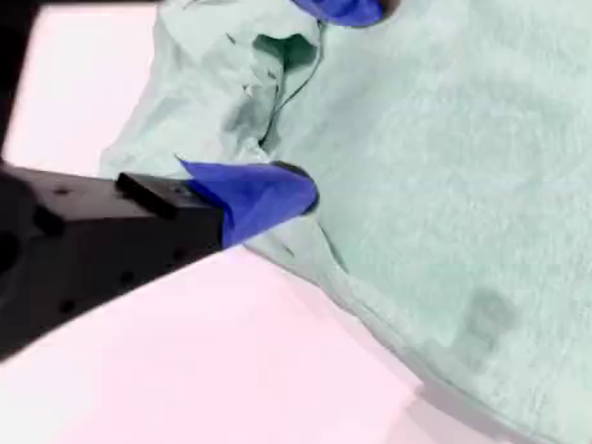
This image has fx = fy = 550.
(1) What distance is point x=156, y=429 from the camera at in centimeters?
Solution: Seen from the camera, point x=156, y=429 lies at a depth of 27.5 centimetres.
(2) Depth reading at point x=254, y=425 in centimeters?
Solution: Along the camera's viewing axis, point x=254, y=425 is 23.8 centimetres out.
(3) Depth of point x=74, y=135 from the viewer in centimeters?
Solution: In this image, the depth of point x=74, y=135 is roughly 36.4 centimetres.
(4) Estimate the camera's range to point x=141, y=365. Report lengths in centimeters.
Solution: Point x=141, y=365 is at a depth of 28.9 centimetres.
(5) Straight-line distance, point x=141, y=365 to point x=156, y=429 in centimeters?
Solution: As the crow flies, point x=141, y=365 to point x=156, y=429 is 3.3 centimetres.
